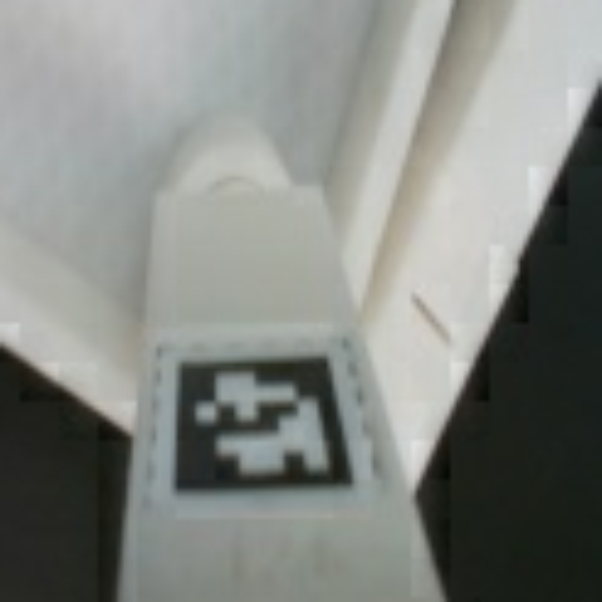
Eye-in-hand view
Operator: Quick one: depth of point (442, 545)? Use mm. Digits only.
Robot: 208
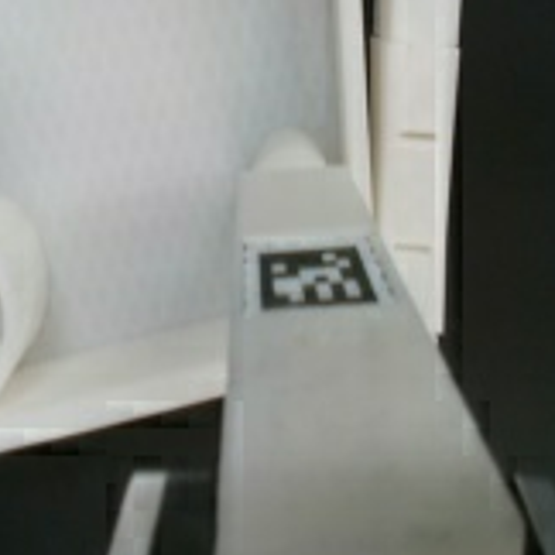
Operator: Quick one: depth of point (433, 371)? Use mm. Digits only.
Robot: 75
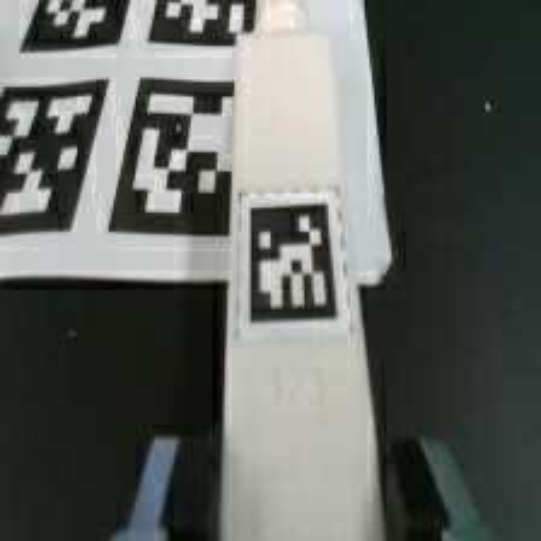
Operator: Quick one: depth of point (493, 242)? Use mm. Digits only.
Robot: 128
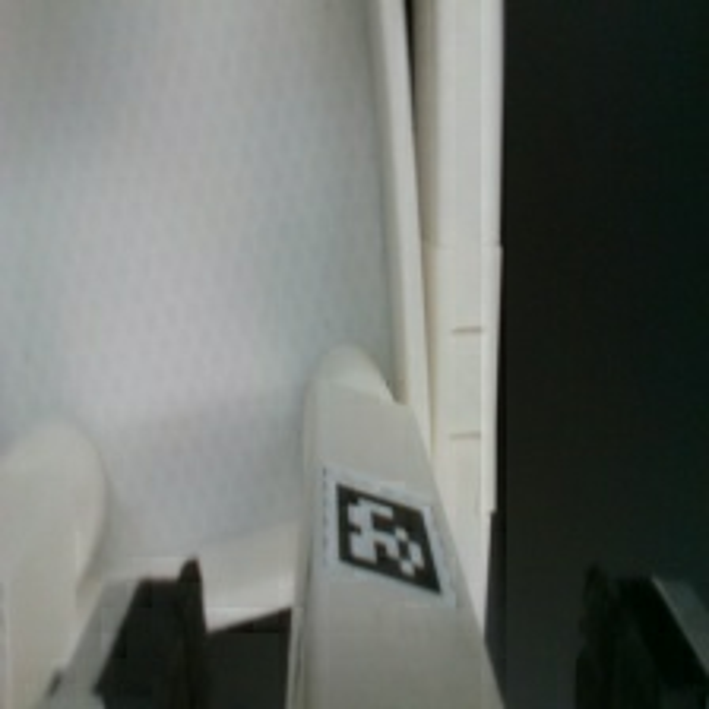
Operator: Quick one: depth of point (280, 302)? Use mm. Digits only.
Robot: 177
